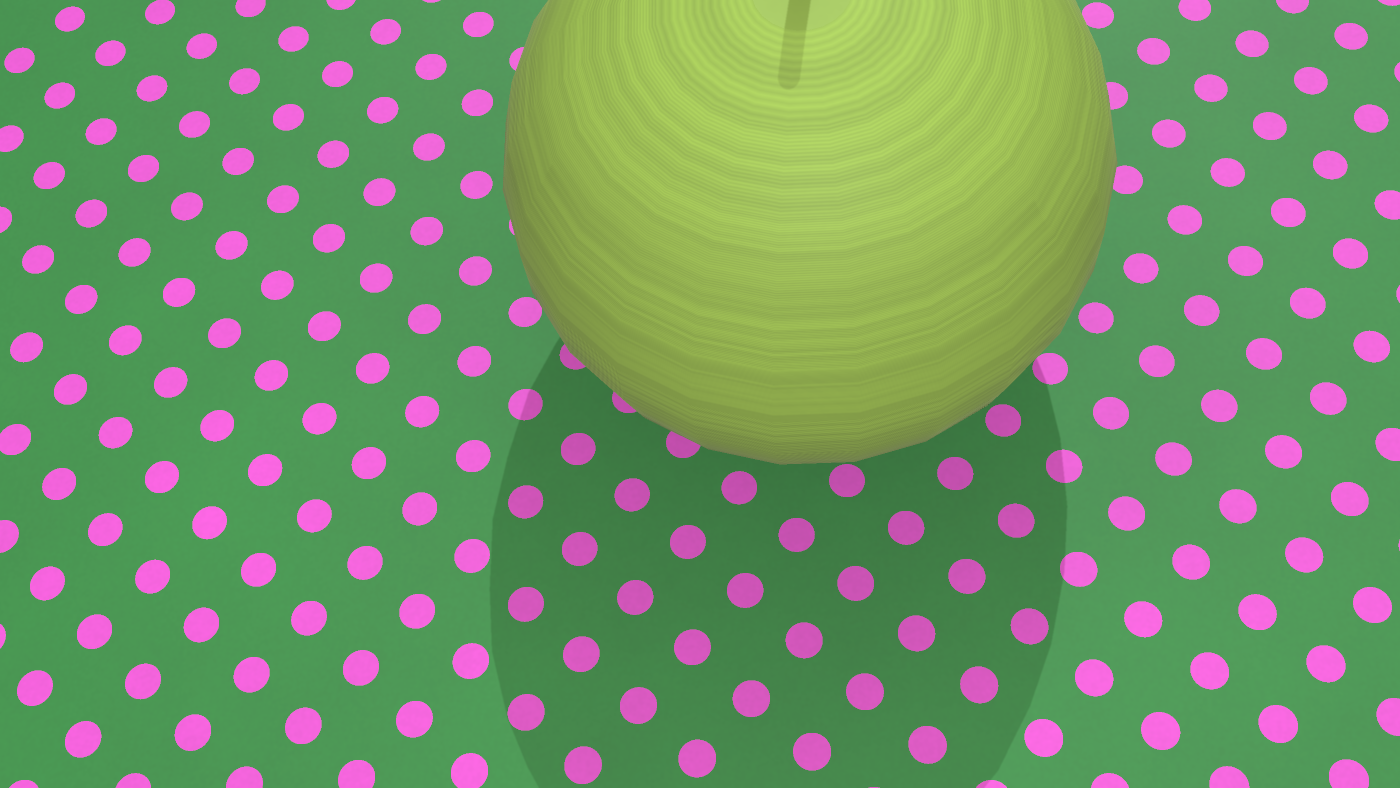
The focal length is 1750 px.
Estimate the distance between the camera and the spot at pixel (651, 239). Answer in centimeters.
20.3

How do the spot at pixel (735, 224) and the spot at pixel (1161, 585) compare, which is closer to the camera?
spot at pixel (735, 224)

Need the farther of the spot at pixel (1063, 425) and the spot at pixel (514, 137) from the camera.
spot at pixel (1063, 425)

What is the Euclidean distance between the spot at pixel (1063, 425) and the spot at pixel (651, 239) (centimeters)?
8.3

